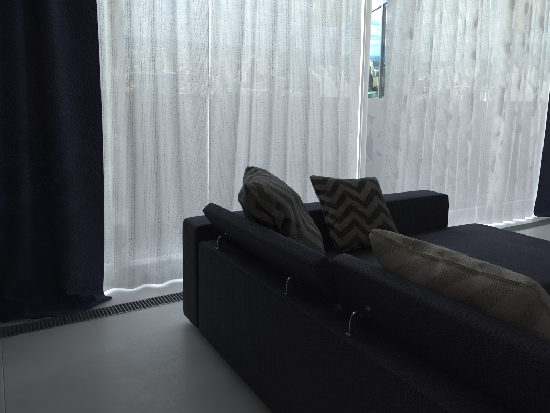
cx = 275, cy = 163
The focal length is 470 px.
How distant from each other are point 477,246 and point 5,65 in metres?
2.39

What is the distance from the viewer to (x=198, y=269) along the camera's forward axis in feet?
6.70

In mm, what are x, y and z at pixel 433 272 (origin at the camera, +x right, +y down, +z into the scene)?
(367, 252, 1101)

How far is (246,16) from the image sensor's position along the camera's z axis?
279cm

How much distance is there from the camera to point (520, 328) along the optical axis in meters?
0.91

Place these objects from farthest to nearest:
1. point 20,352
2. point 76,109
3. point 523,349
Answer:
point 76,109
point 20,352
point 523,349

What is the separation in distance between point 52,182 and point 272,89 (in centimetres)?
131

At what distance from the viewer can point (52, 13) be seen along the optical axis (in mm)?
2152

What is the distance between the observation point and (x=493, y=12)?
3800mm

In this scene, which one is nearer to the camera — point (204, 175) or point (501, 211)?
point (204, 175)

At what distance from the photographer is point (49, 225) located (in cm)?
232

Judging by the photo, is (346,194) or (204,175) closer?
(346,194)

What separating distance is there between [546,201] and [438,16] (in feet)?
7.35

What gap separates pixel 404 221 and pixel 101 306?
66.2 inches

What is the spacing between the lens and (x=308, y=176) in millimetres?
3093

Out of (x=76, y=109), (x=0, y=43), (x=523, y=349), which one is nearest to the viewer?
(x=523, y=349)

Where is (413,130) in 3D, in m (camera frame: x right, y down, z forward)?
(1.03, -0.25, 3.53)

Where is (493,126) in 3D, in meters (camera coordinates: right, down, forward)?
(1.82, -0.32, 3.95)

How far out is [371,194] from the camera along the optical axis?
2418 mm

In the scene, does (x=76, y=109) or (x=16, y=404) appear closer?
(x=16, y=404)

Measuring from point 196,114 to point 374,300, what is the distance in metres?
1.73

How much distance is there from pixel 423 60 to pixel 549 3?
1.63 metres

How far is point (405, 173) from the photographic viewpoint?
3.48 meters
